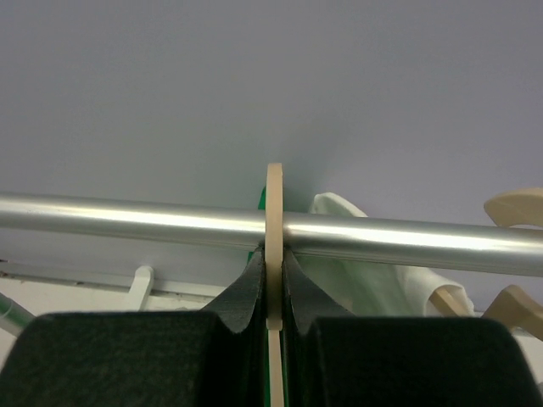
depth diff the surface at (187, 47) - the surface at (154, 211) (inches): 5
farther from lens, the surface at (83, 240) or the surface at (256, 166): surface at (83, 240)
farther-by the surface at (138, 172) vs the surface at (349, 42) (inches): 6
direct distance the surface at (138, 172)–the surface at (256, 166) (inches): 6
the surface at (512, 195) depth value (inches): 6
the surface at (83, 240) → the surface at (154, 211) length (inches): 19
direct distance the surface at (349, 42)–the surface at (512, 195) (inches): 7
